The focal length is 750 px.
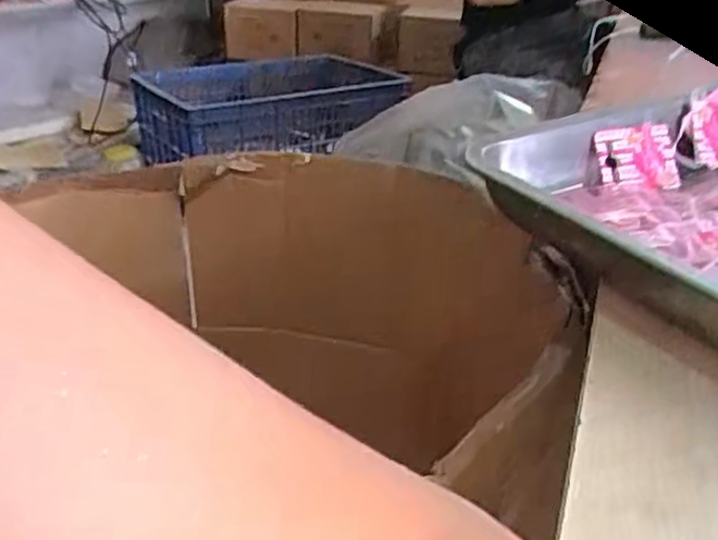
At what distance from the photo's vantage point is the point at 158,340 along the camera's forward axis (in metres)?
0.167

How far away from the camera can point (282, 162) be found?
36.27 inches

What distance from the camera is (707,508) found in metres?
0.275

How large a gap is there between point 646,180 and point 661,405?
23.1 cm

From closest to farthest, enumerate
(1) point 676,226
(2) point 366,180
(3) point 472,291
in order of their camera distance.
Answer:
(1) point 676,226 → (2) point 366,180 → (3) point 472,291

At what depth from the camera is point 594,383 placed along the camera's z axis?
1.124ft

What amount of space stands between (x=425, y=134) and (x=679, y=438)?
1.593 meters

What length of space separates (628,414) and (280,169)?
66.9 centimetres

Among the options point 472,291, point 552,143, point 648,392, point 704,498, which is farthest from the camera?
point 472,291

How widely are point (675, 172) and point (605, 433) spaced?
0.928ft

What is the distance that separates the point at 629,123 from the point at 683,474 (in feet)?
1.020

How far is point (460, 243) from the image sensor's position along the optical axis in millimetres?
1083

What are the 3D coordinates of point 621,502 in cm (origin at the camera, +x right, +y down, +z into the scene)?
(9.7, 8.6, 27.6)

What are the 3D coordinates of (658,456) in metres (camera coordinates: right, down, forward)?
(0.120, 0.074, 0.298)

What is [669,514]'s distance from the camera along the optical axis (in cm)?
27.1

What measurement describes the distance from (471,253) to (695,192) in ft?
1.889

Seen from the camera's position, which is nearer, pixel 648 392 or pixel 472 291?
pixel 648 392

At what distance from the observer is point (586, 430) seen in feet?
1.027

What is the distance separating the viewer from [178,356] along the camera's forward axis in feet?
0.549

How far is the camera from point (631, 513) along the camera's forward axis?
0.271 meters

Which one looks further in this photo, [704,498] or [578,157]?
[578,157]

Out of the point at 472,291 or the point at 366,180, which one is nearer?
the point at 366,180

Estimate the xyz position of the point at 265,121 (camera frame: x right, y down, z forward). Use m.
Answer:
(-0.358, -0.572, 2.881)
